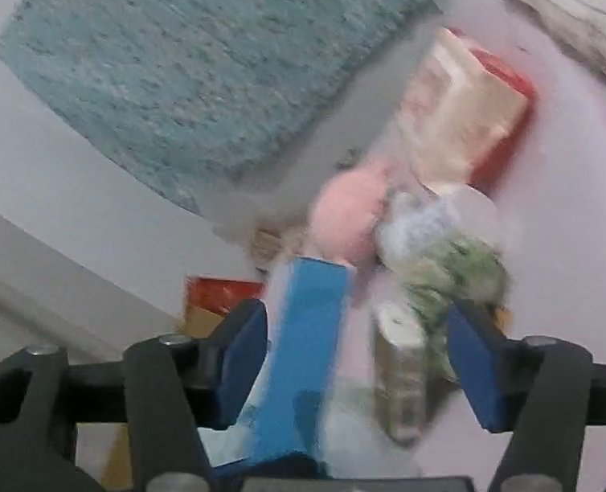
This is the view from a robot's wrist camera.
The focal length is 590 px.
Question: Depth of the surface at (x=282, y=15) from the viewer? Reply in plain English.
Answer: Along the camera's viewing axis, the surface at (x=282, y=15) is 1.88 m out.

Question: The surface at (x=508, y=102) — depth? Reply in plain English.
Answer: Seen from the camera, the surface at (x=508, y=102) lies at a depth of 0.39 m.

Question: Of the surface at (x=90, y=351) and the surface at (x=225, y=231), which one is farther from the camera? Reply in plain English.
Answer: For the surface at (x=225, y=231) versus the surface at (x=90, y=351), the deeper object is the surface at (x=225, y=231).

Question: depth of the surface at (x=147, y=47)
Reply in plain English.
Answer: The surface at (x=147, y=47) is at a depth of 1.98 m.

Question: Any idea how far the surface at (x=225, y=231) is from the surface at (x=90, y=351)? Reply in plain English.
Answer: Straight-line distance, the surface at (x=225, y=231) to the surface at (x=90, y=351): 0.72 m.

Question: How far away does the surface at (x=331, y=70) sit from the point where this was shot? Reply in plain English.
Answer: The distance between the lens and the surface at (x=331, y=70) is 1.97 m.

